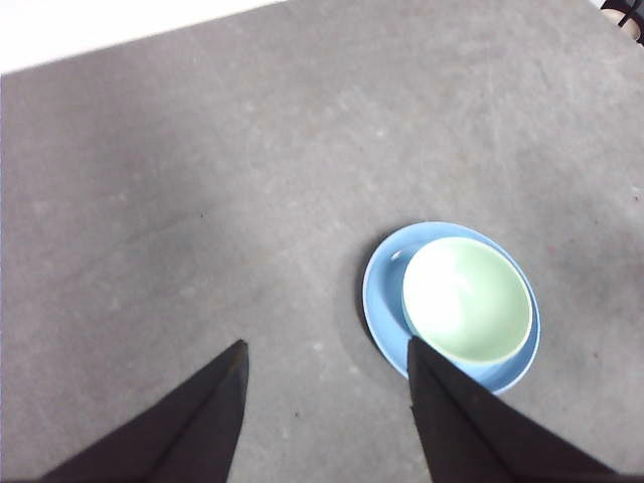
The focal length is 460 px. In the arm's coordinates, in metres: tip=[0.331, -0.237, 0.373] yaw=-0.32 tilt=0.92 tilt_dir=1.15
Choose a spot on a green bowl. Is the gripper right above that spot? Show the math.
Green bowl: pixel (466, 297)
Where the gripper would land: (279, 473)
Error right in the picture ~ 0.203 m
Error up in the picture ~ 0.182 m
Picture right, in the arm's axes = (cos(yaw), sin(yaw)) = (cos(-0.32), sin(-0.32)) = (0.949, -0.315)
Picture up, in the arm's axes = (-sin(yaw), cos(yaw)) = (0.315, 0.949)
Move = error right * picture right + error up * picture up = 0.203 * (0.949, -0.315) + 0.182 * (0.315, 0.949) = (0.250, 0.109) m
New position = tip + move = (0.331, -0.237) + (0.250, 0.109) = (0.581, -0.128) m
Length of the move = sqrt(0.250**2 + 0.109**2) = 0.273 m
Lined up (within 0.02 m)? 0.273 >= 0.02, so no
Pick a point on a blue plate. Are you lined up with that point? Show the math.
Blue plate: pixel (389, 259)
Where the gripper would land: (279, 473)
Error right in the picture ~ 0.112 m
Error up in the picture ~ 0.217 m
Picture right, in the arm's axes = (cos(yaw), sin(yaw)) = (cos(-0.32), sin(-0.32)) = (0.949, -0.315)
Picture up, in the arm's axes = (-sin(yaw), cos(yaw)) = (0.315, 0.949)
Move = error right * picture right + error up * picture up = 0.112 * (0.949, -0.315) + 0.217 * (0.315, 0.949) = (0.175, 0.171) m
New position = tip + move = (0.331, -0.237) + (0.175, 0.171) = (0.506, -0.066) m
Length of the move = sqrt(0.175**2 + 0.171**2) = 0.245 m
Lined up (within 0.02 m)? 0.245 >= 0.02, so no
